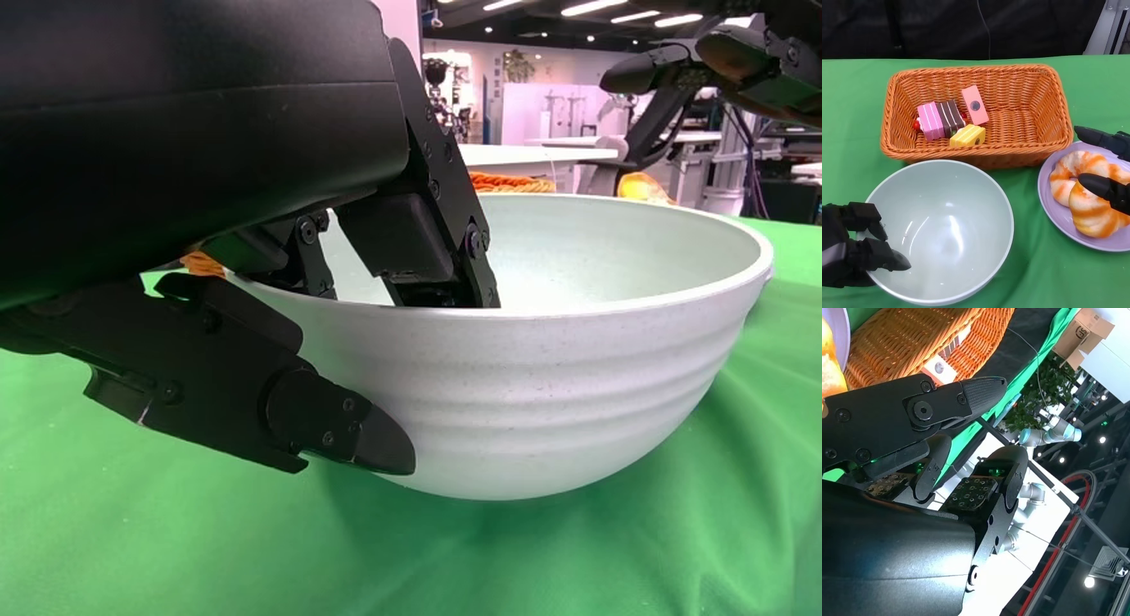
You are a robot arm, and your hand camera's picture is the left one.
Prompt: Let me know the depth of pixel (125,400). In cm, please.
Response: ~8.1 cm

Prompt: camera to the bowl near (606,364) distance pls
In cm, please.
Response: ~11.7 cm

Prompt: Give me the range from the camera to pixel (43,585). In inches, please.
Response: ~6.4 in

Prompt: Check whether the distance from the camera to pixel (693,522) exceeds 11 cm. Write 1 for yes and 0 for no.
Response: 1

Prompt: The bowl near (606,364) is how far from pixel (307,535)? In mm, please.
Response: ~125 mm

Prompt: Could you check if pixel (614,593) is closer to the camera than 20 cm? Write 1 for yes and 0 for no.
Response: 1

